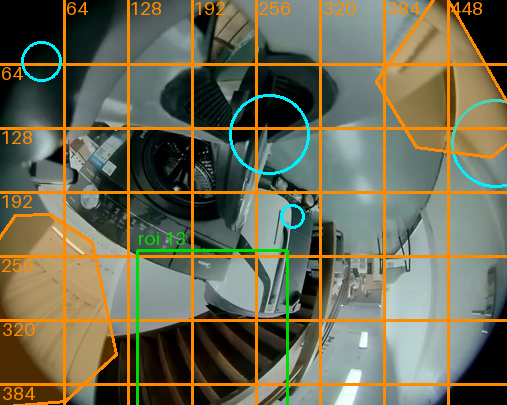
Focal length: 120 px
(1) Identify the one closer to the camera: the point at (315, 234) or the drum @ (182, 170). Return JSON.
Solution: {"estimate": "drum @ (182, 170)"}
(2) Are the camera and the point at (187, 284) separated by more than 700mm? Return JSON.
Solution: {"estimate": true}
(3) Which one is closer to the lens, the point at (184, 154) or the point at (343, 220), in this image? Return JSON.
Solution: {"estimate": "point at (184, 154)"}
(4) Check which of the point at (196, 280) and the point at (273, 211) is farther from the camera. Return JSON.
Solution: {"estimate": "point at (196, 280)"}
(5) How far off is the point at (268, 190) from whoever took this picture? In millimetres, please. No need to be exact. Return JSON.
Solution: {"estimate_mm": 826}
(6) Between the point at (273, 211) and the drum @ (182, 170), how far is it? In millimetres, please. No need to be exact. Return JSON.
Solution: {"estimate_mm": 693}
